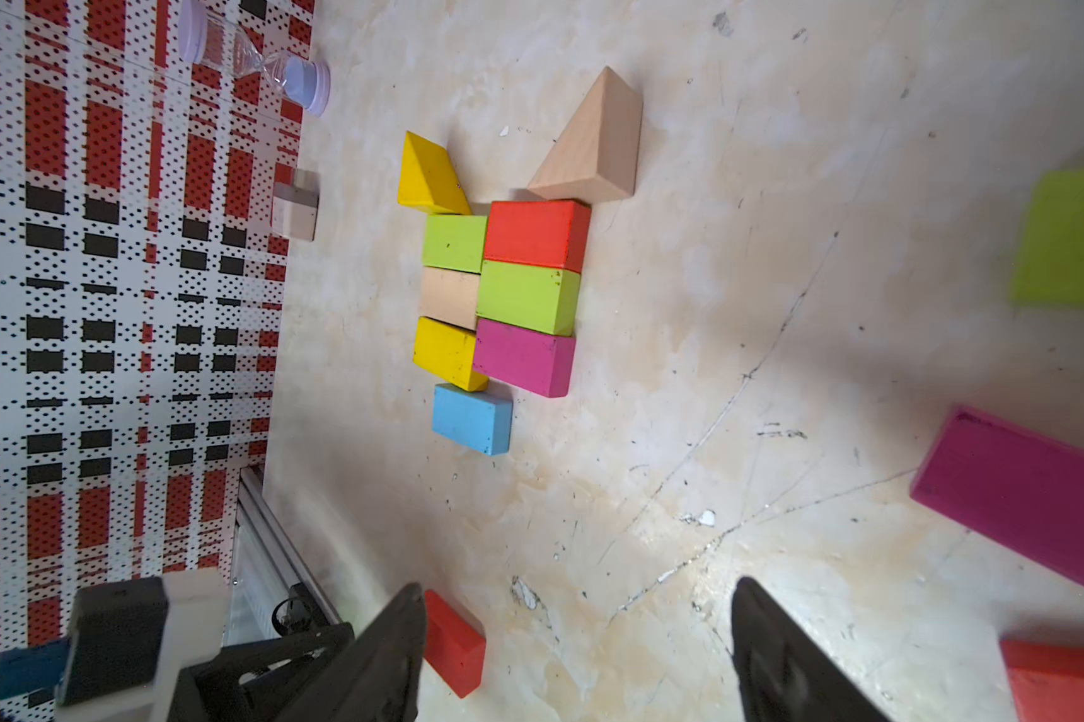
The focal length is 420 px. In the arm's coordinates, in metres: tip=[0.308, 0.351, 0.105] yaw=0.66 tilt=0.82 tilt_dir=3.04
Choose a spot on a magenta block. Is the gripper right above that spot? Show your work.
Magenta block: pixel (1067, 508)
Going straight down, the gripper lands at: (717, 521)
Error right in the picture ≈ 0.091 m
Error up in the picture ≈ 0.021 m
Picture right, in the arm's axes = (cos(yaw), sin(yaw)) = (cos(0.66), sin(0.66)) = (0.790, 0.613)
Picture up, in the arm's axes = (-sin(yaw), cos(yaw)) = (-0.613, 0.790)
Move = error right · picture right + error up · picture up = 0.091 · (0.790, 0.613) + 0.021 · (-0.613, 0.790) = (0.059, 0.072) m
Goal = tip + move = (0.308, 0.351) + (0.059, 0.072) = (0.367, 0.423) m
Length of the move = √(0.059² + 0.072²) = 0.093 m
Lined up (within 0.02 m)? 0.093 ≥ 0.02, so no
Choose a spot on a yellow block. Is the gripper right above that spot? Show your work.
Yellow block: pixel (446, 342)
Going straight down, the gripper lands at: (717, 521)
Error right in the picture ≈ -0.158 m
Error up in the picture ≈ 0.077 m
Picture right, in the arm's axes = (cos(yaw), sin(yaw)) = (cos(0.66), sin(0.66)) = (0.790, 0.613)
Picture up, in the arm's axes = (-sin(yaw), cos(yaw)) = (-0.613, 0.790)
Move = error right · picture right + error up · picture up = -0.158 · (0.790, 0.613) + 0.077 · (-0.613, 0.790) = (-0.172, -0.036) m
Goal = tip + move = (0.308, 0.351) + (-0.172, -0.036) = (0.136, 0.315) m
Length of the move = √((-0.172)² + (-0.036)²) = 0.176 m
Lined up (within 0.02 m)? 0.176 ≥ 0.02, so no
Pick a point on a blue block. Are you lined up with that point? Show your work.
Blue block: pixel (471, 416)
Going straight down, the gripper lands at: (717, 521)
Error right in the picture ≈ -0.136 m
Error up in the picture ≈ 0.036 m
Picture right, in the arm's axes = (cos(yaw), sin(yaw)) = (cos(0.66), sin(0.66)) = (0.790, 0.613)
Picture up, in the arm's axes = (-sin(yaw), cos(yaw)) = (-0.613, 0.790)
Move = error right · picture right + error up · picture up = -0.136 · (0.790, 0.613) + 0.036 · (-0.613, 0.790) = (-0.130, -0.055) m
Goal = tip + move = (0.308, 0.351) + (-0.130, -0.055) = (0.178, 0.296) m
Length of the move = √((-0.130)² + (-0.055)²) = 0.141 m
Lined up (within 0.02 m)? 0.141 ≥ 0.02, so no
